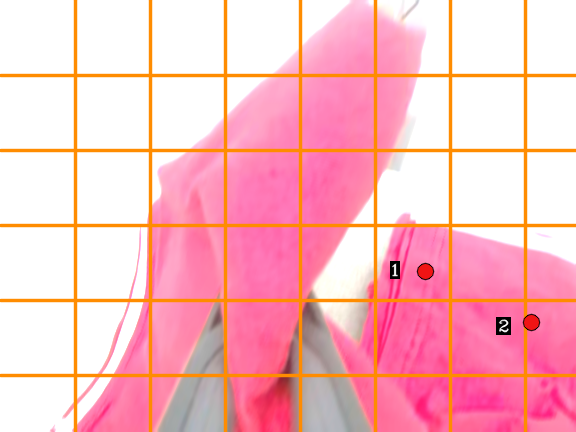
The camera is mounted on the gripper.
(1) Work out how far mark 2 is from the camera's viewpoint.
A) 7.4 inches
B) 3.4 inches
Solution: A)
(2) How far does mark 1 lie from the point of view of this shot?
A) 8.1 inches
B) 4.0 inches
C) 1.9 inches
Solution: A)
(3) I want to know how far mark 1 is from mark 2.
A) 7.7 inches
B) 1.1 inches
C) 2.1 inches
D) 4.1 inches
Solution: C)
